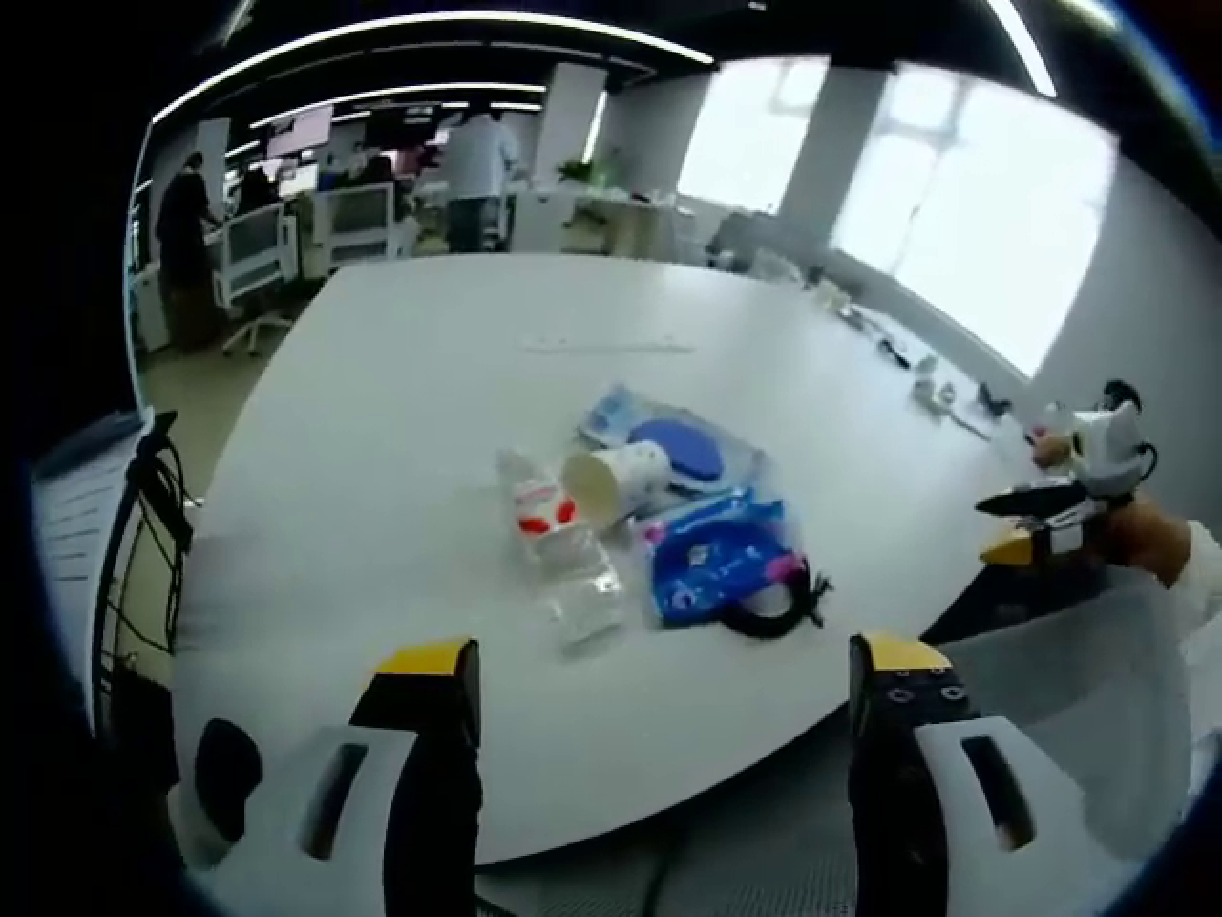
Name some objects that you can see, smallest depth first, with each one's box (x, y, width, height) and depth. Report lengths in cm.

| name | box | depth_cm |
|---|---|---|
| clear plastic bag | [496, 449, 132, 199] | 27.6 |
| white paper cup | [561, 441, 109, 88] | 31.6 |
| blue plastic package | [640, 489, 162, 136] | 33.2 |
| blue oval object | [628, 418, 96, 63] | 45.4 |
| office chair | [315, 183, 90, 90] | 150.2 |
| green potted plant | [558, 159, 36, 24] | 271.2 |

